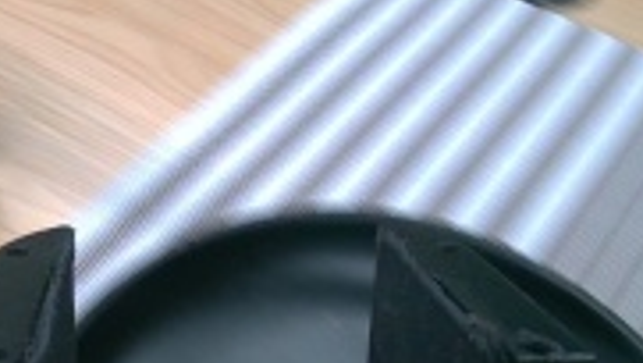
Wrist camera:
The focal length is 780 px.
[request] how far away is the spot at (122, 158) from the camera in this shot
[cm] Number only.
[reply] 32.0
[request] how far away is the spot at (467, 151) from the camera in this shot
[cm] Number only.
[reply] 34.4
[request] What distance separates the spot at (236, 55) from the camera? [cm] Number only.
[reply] 36.9
